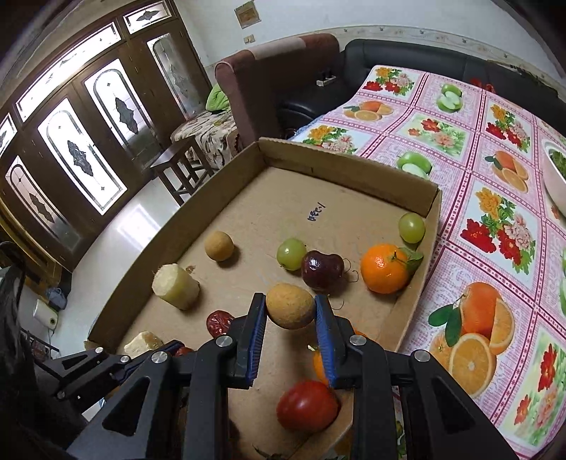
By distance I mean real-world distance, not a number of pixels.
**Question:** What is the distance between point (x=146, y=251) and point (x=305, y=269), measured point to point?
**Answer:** Straight line: 15.2 cm.

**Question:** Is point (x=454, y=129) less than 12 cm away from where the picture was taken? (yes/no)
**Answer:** no

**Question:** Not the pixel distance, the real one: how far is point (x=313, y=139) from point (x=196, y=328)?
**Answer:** Estimated: 27.3 cm.

